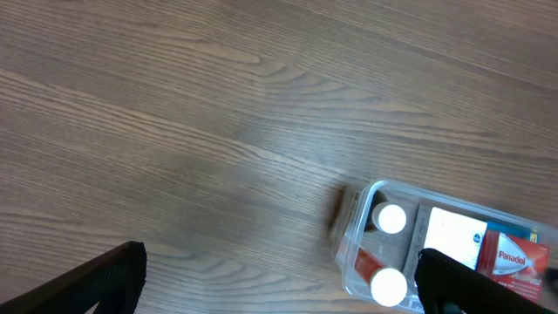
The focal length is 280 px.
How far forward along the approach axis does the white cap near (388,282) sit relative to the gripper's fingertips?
11.4 cm.

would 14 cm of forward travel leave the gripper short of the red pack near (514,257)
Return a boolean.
True

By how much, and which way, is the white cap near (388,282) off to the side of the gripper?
10.1 cm right.

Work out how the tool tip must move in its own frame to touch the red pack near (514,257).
29.8 cm right; 19.8 cm down; 19.4 cm forward.

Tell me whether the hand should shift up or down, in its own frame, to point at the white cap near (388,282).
Down.

